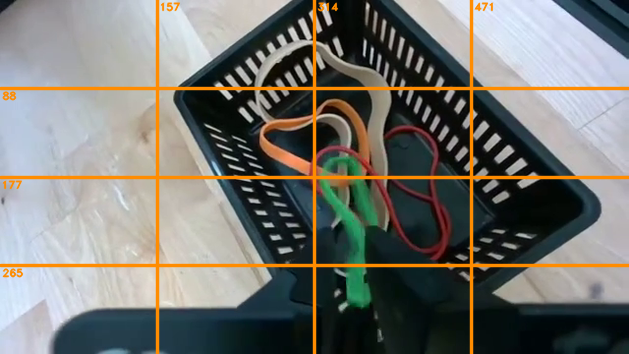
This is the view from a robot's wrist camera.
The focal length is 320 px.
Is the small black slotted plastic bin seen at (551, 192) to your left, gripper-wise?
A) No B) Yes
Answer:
A
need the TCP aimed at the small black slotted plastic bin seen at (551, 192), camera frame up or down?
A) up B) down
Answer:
A
